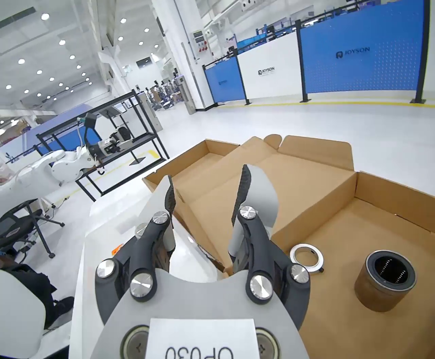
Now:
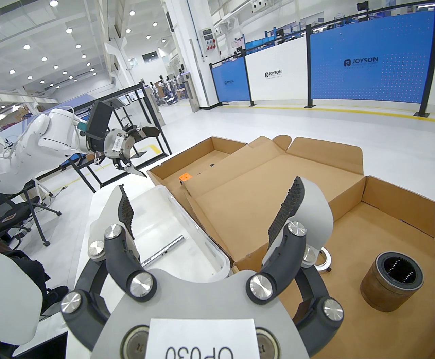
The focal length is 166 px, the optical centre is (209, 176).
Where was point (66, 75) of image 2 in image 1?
[62, 86]
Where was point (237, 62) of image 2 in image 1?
[230, 61]
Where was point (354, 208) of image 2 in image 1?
[348, 205]
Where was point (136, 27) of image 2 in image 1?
[128, 34]
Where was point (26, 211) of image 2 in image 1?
[29, 225]
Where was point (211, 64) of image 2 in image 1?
[204, 66]
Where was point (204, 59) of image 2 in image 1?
[197, 61]
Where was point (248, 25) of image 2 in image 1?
[239, 24]
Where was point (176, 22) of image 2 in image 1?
[166, 27]
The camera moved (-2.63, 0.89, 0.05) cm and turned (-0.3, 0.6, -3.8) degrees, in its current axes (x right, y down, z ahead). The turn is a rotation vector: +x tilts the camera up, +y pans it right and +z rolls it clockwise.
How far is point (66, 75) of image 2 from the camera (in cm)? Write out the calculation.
Same point in image 1: (62, 86)
Lens distortion: too large to triangulate
Estimated depth ≈ 481.7 cm
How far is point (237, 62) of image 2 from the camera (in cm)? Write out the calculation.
Same point in image 1: (230, 61)
Lens distortion: too large to triangulate
Estimated depth ≈ 329.6 cm
